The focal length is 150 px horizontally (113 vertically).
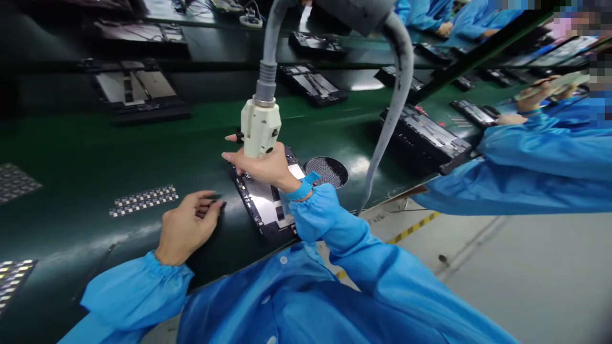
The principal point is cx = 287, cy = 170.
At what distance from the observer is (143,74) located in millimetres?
380

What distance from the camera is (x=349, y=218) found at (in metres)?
0.259

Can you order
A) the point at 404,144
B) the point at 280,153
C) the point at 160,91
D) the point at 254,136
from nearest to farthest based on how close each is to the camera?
the point at 254,136, the point at 280,153, the point at 160,91, the point at 404,144

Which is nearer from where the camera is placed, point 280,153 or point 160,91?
point 280,153

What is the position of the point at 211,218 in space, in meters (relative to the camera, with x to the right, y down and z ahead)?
(-0.122, 0.103, 0.245)

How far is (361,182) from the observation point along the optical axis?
1.415 feet

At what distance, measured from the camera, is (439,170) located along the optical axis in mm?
409

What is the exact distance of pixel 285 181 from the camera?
0.747 ft

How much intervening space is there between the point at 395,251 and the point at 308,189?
0.562 feet

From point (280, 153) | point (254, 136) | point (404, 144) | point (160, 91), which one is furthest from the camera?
point (404, 144)

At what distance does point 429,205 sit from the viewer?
0.886 meters

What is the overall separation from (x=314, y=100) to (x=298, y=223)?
0.479m

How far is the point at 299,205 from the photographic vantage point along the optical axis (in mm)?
250

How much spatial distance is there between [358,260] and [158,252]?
28.5cm

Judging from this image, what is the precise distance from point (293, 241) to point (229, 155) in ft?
0.825

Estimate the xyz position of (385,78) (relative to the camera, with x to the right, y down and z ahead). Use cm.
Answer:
(47.2, -58.7, 72.7)

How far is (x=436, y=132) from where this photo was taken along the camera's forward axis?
17.18 inches

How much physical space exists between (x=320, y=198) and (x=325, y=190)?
21 millimetres

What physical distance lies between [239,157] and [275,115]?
94 millimetres

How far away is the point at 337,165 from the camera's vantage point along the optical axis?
1.318ft

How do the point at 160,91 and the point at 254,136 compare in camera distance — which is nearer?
the point at 254,136

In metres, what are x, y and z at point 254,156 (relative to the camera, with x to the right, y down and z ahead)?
(-0.044, -0.026, 0.201)
